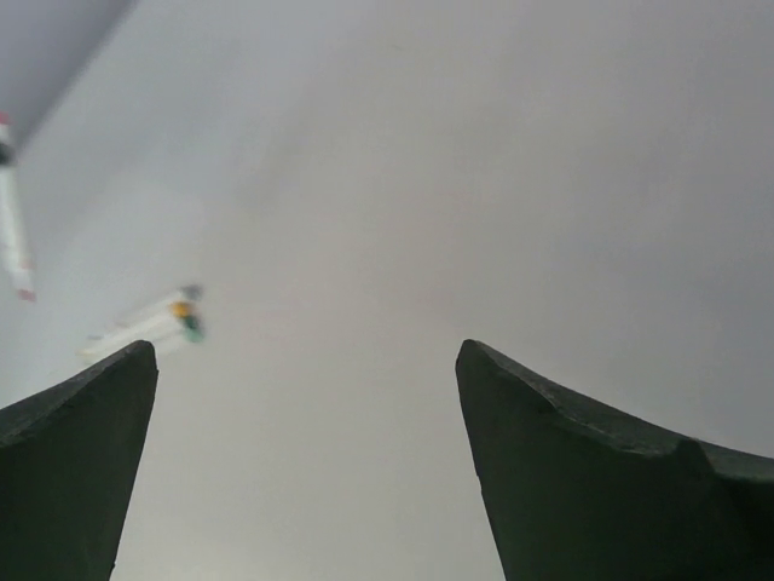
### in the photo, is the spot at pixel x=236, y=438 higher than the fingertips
No.

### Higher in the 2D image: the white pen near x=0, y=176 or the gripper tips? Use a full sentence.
In the 2D image, the white pen near x=0, y=176 appears higher than the gripper tips.

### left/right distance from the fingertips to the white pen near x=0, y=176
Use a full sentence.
Lining my fingers up with the white pen near x=0, y=176 takes a sideways move of 0.189 m left.

